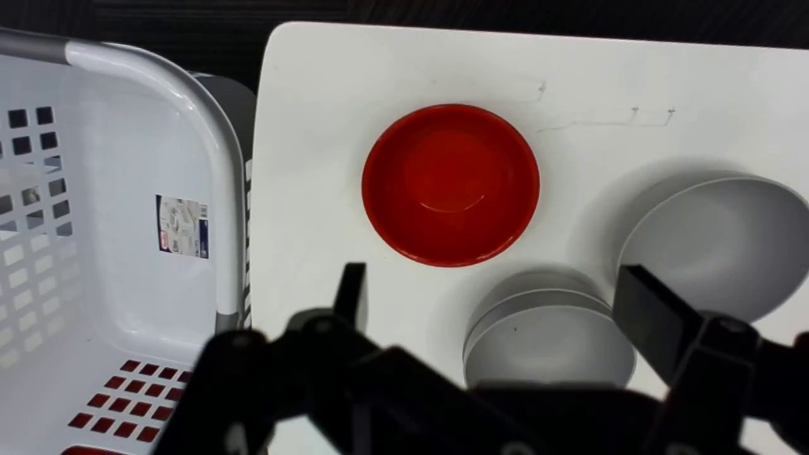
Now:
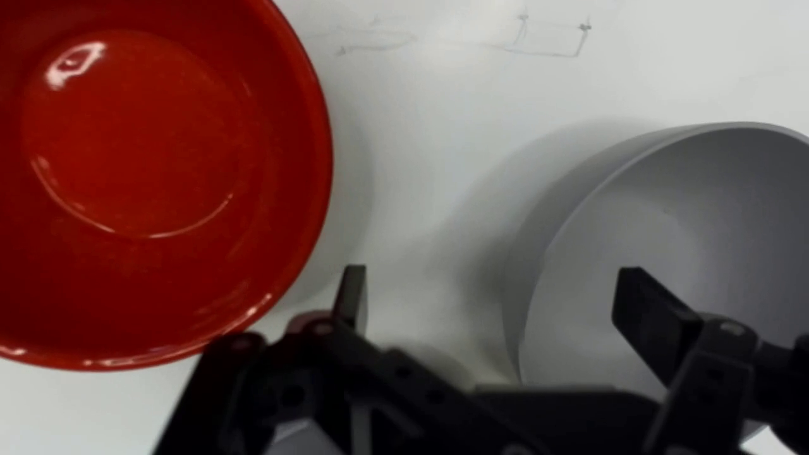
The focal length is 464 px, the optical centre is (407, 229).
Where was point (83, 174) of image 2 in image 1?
[425, 186]
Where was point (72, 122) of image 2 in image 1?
[424, 166]
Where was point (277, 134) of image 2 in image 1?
[510, 172]
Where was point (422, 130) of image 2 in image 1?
[576, 164]
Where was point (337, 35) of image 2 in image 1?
[538, 123]
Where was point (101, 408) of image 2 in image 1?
[419, 283]
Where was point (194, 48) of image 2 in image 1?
[476, 135]
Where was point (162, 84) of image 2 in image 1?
[460, 150]
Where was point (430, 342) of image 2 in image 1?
[572, 265]
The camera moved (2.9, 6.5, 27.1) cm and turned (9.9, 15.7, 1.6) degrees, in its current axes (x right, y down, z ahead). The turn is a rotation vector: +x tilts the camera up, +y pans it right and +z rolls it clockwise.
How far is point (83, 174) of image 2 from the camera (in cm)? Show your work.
Same point in image 1: (425, 186)
Lens distortion: small
Corrected for the turn = (425, 186) rotated by (-9.9, -15.7, -1.6) degrees = (295, 268)
Disparity in x = 295 − 83 = 212 px
Pixels from centre = 295 − 407 = -112 px
Depth = (focal length × move right − pixels from centre × move ahead) / disparity = (464 × 2.9 − (-112) × 27.1) / 212 = (1345.6 − (-3035.2)) / 212 = 4380.8 / 212 = 20.7 cm
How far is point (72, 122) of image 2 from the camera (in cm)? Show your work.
Same point in image 1: (424, 166)
Lens distortion: small
Corrected for the turn = (424, 166) rotated by (-9.9, -15.7, -1.6) degrees = (294, 248)
Disparity in x = 294 − 72 = 222 px
Pixels from centre = 294 − 407 = -113 px
Depth = (focal length × move right − pixels from centre × move ahead) / disparity = (464 × 2.9 − (-113) × 27.1) / 222 = (1345.6 − (-3062.3)) / 222 = 4407.9 / 222 = 19.9 cm
